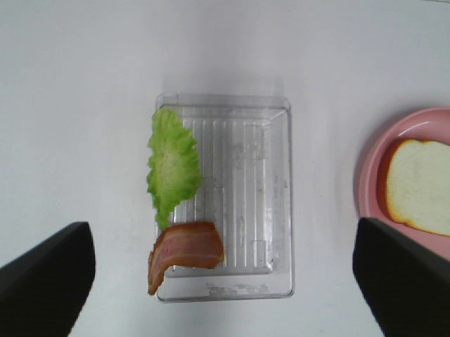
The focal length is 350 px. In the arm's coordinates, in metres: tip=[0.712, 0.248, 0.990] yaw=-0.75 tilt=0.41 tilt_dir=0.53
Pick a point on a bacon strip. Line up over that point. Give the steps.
Bacon strip: pixel (191, 243)
Spot straight below the gripper: (189, 188)
Error right in the picture ≈ 0.004 m
Error up in the picture ≈ -0.058 m
Picture right, in the arm's axes = (cos(yaw), sin(yaw)) = (cos(-0.75), sin(-0.75)) = (0.732, -0.682)
Picture up, in the arm's axes = (-sin(yaw), cos(yaw)) = (0.682, 0.732)
Move = error right × picture right + error up × picture up = 0.004 × (0.732, -0.682) + (-0.058) × (0.682, 0.732) = (-0.037, -0.045) m
Target = tip + move = (0.712, 0.248) + (-0.037, -0.045) = (0.675, 0.203) m
Length of the move = √((-0.037)² + (-0.045)²) = 0.058 m
Lined up before moving (within 0.02 m)? 0.058 ≥ 0.02, so no
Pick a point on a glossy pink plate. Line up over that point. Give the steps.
Glossy pink plate: pixel (429, 124)
Spot straight below the gripper: (189, 188)
Error right in the picture ≈ 0.277 m
Error up in the picture ≈ 0.076 m
Picture right, in the arm's axes = (cos(yaw), sin(yaw)) = (cos(-0.75), sin(-0.75)) = (0.732, -0.682)
Picture up, in the arm's axes = (-sin(yaw), cos(yaw)) = (0.682, 0.732)
Move = error right × picture right + error up × picture up = 0.277 × (0.732, -0.682) + 0.076 × (0.682, 0.732) = (0.255, -0.133) m
Target = tip + move = (0.712, 0.248) + (0.255, -0.133) = (0.967, 0.115) m
Length of the move = √(0.255² + (-0.133)²) = 0.288 m
Lined up before moving (within 0.02 m)? 0.288 ≥ 0.02, so no
